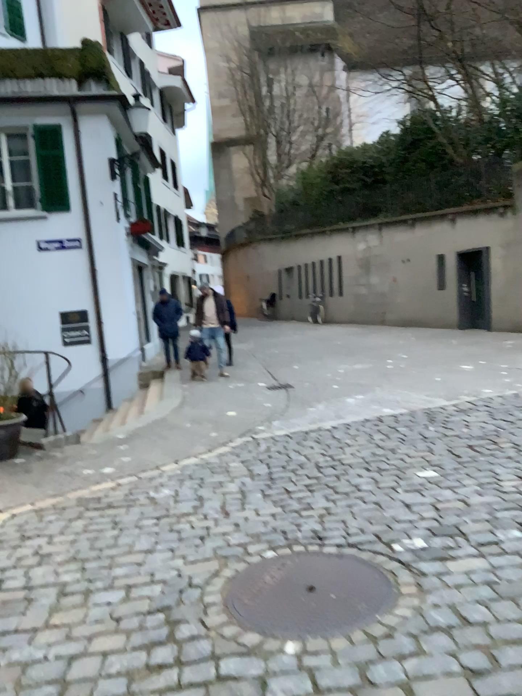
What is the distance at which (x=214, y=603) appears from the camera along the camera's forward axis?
242 cm

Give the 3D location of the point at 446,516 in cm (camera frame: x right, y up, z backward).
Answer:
(103, -97, -318)

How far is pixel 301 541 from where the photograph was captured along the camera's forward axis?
3.00m

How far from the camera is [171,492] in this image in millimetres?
4082

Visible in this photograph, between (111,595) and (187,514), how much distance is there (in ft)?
3.27

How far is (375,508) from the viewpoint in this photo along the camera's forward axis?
342cm

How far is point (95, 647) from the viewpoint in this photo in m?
2.20

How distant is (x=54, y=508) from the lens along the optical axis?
12.9 feet

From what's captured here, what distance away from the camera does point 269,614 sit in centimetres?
230

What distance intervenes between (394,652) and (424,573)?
62 cm

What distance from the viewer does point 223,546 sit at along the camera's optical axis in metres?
3.00

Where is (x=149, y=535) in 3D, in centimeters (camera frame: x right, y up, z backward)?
(-63, -111, -326)

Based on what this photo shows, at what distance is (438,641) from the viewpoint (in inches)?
79.7

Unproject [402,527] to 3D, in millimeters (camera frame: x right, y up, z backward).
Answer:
(766, -1005, -3090)
